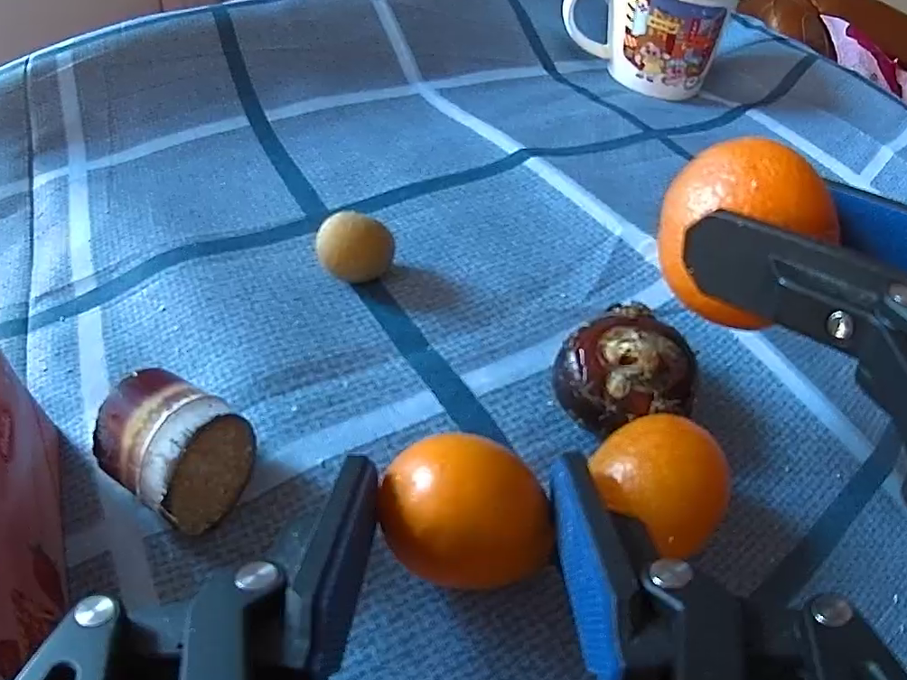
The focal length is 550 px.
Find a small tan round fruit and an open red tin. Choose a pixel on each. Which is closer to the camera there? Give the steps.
Small tan round fruit: pixel (354, 246), depth ≈ 18.6 cm
Open red tin: pixel (7, 508), depth ≈ 9.5 cm
Depths: 9.5 < 18.6
Closer: open red tin
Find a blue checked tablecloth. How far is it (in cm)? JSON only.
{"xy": [188, 183], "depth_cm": 23.6}
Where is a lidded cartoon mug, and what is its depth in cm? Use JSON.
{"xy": [658, 19], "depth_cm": 30.7}
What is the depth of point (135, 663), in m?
0.06
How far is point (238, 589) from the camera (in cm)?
7.4
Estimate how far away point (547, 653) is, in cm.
11.3
